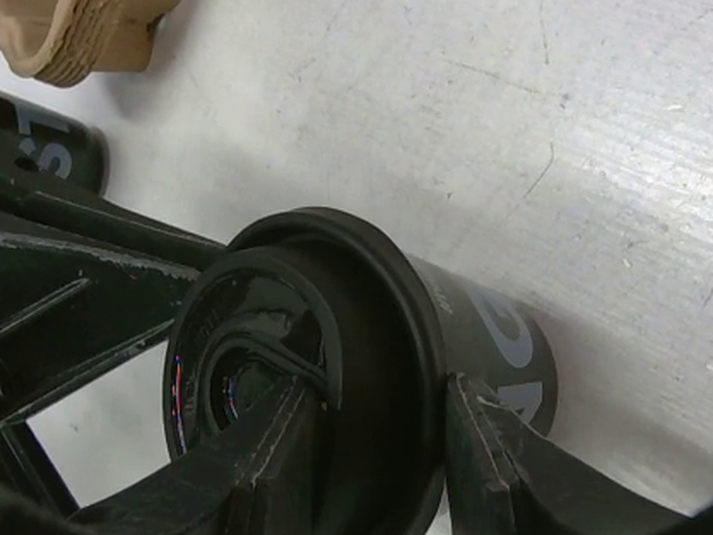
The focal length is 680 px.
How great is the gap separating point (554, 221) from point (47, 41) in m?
0.273

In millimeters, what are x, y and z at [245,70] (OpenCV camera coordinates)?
(-55, -99, 344)

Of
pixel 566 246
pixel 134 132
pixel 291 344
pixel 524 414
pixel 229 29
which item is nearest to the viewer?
pixel 291 344

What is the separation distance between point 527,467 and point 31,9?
0.417 metres

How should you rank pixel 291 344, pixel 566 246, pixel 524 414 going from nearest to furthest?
pixel 291 344
pixel 524 414
pixel 566 246

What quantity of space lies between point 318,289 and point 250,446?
0.148ft

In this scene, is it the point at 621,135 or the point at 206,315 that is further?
the point at 621,135

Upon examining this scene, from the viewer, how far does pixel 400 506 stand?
0.139 meters

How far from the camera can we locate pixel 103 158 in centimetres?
43.0

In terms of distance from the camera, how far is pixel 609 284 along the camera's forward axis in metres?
0.209

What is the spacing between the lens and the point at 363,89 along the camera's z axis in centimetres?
28.8

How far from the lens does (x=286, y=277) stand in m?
0.145

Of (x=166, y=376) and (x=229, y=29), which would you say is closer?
(x=166, y=376)

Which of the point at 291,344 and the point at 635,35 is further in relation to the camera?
the point at 635,35

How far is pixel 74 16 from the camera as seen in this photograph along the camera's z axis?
0.339m

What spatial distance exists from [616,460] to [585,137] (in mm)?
104

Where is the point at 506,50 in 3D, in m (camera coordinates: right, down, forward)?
(0.055, -0.079, 0.243)

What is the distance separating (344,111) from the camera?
0.294 metres

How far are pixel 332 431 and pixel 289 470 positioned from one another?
0.067 ft

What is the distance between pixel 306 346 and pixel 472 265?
0.374 ft

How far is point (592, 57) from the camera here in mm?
221

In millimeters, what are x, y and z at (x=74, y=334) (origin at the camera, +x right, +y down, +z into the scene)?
(-79, 19, 191)

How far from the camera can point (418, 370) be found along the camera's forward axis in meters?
0.138
